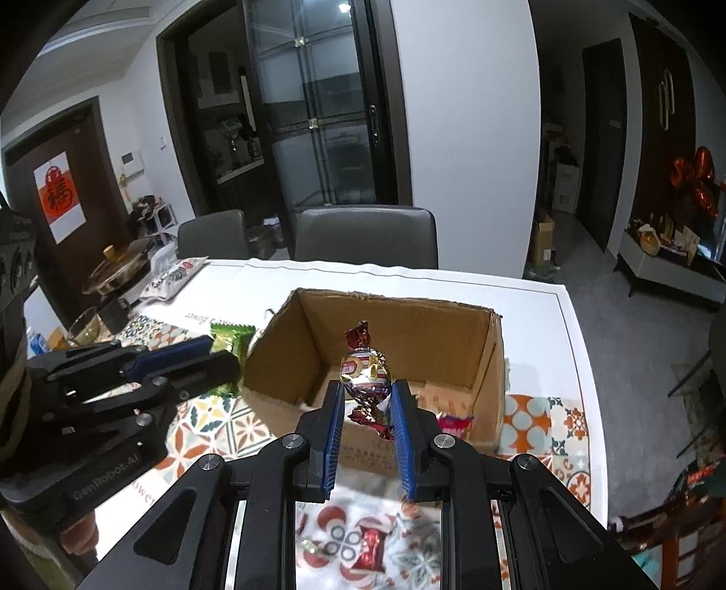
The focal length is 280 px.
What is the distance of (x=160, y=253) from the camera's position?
0.659m

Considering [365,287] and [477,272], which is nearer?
[365,287]

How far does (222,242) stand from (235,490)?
96.8 centimetres

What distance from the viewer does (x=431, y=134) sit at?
1011 millimetres

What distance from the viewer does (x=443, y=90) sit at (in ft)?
2.806

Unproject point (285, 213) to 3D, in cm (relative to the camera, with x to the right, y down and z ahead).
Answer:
(-51.1, -62.2, 162.1)

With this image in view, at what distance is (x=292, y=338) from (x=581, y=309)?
1.818m

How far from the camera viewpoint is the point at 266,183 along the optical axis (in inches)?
93.63

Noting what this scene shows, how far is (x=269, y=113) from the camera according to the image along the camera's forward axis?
1.203 meters

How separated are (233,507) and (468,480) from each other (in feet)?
0.220

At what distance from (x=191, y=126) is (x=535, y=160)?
6.962ft

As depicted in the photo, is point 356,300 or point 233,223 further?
point 233,223

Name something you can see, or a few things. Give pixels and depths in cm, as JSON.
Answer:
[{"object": "foil-wrapped candy", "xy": [366, 371], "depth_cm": 12.0}, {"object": "patterned snack bag", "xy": [174, 277], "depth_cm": 67.1}, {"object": "box", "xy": [408, 340], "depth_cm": 32.4}]

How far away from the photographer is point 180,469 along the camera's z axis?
297 mm

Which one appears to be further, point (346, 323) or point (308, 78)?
point (308, 78)

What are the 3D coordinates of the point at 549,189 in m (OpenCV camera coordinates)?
(2.164, -1.462, 2.571)

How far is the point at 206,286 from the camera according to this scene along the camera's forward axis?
68.7 cm

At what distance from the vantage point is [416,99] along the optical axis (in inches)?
36.17
